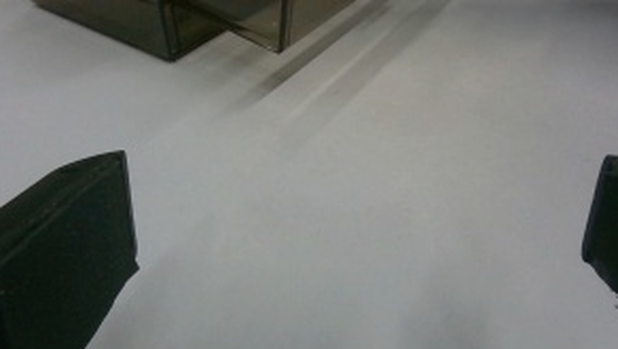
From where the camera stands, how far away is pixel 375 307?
0.157 meters

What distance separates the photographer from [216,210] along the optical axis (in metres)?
0.185

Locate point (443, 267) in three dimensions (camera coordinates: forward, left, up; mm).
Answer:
(169, -49, -34)

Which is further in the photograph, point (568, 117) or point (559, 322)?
point (568, 117)

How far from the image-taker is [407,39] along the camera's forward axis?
0.293 m

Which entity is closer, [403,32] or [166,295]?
[166,295]

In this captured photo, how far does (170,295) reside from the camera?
15.8 centimetres

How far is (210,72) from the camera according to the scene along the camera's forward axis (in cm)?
25.7

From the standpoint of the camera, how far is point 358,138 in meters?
0.220

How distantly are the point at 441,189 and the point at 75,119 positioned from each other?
0.176m

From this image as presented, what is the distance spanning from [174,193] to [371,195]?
8.2cm

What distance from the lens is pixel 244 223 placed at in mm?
181

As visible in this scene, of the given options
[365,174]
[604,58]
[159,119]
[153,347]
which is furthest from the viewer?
[604,58]

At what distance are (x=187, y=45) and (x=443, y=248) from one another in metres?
0.186

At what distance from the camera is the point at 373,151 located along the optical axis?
8.39 inches

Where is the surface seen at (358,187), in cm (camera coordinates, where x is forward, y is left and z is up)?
(19.7, -2.1, -0.5)

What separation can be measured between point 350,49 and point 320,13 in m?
0.052

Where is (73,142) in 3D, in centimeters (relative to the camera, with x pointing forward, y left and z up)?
(21.2, 10.8, 1.5)

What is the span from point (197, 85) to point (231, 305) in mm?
135

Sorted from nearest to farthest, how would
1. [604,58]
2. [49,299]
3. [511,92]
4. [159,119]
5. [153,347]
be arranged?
[49,299], [153,347], [159,119], [511,92], [604,58]

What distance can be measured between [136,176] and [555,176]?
0.609 feet

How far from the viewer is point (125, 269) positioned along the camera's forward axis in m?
0.088

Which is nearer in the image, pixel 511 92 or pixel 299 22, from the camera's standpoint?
pixel 299 22
